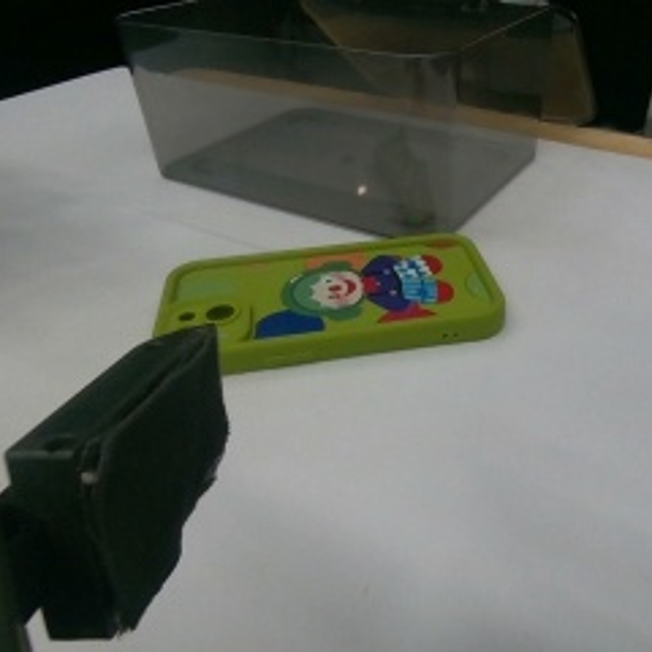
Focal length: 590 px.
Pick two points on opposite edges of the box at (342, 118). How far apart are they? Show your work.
True size ~ 24.9 cm
Endpoints: (145, 118), (536, 118)
Size in pixels = 536 - 145 = 391 px
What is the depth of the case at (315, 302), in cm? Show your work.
True size ~ 14.9 cm
Endpoints: (155, 325), (494, 278)
Size in pixels = sqrt((494 - 155)**2 + (325 - 278)**2) = 342 px
Depth = focal length * true size / size in pixels = 590 * 14.9 / 342 = 25.7 cm
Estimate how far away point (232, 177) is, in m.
0.36
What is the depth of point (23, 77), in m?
0.87
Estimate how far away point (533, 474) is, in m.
0.20
